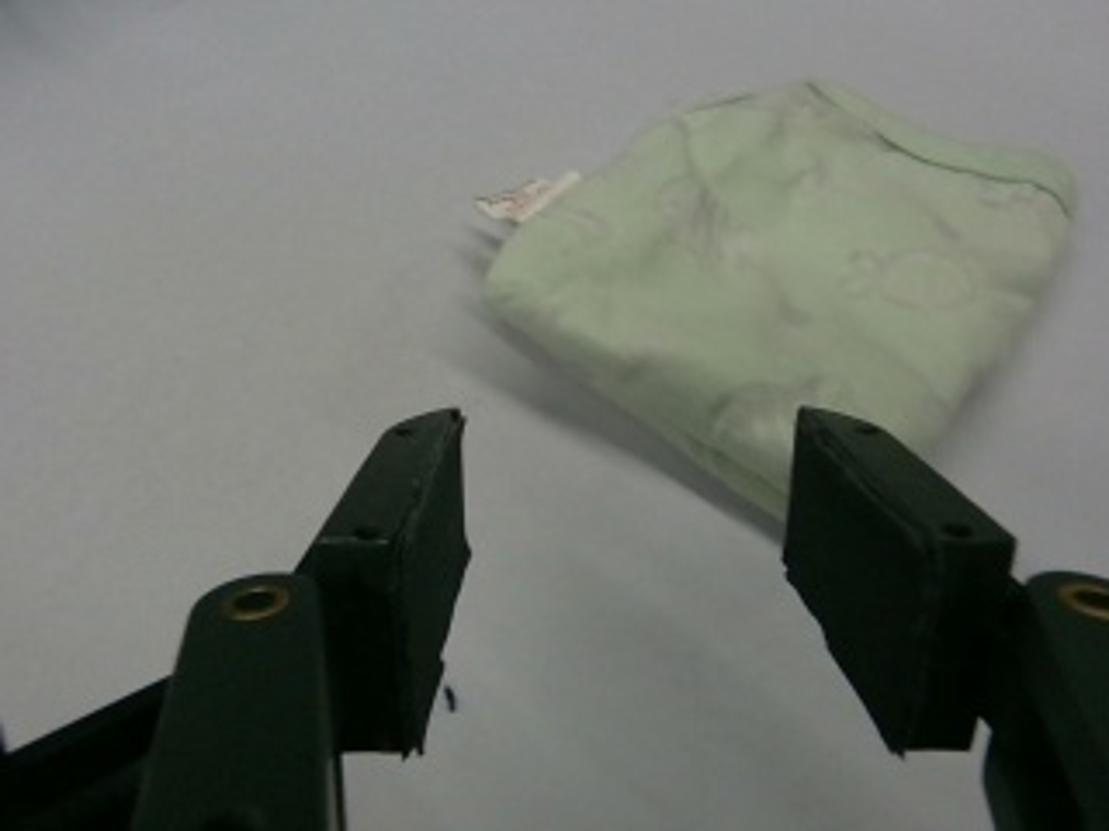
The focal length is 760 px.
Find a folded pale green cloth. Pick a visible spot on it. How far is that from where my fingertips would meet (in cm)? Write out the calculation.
Where the fingertips would meet: at (623, 458), depth ≈ 11.2 cm
Folded pale green cloth: at (802, 261), depth ≈ 17.9 cm
Ahead = object depth − fingertip depth = 17.9 − 11.2 = 6.7 cm
Right of the fingertips ≈ 4.8 cm
Down from the fingertips ≈ -4.3 cm
Total distance = √(ahead² + right² + down²) = √(6.7² + 4.8² + (-4.3)²) = 9.3 cm
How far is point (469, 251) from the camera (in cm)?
20.7
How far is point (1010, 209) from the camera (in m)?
0.192
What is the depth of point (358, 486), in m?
0.081
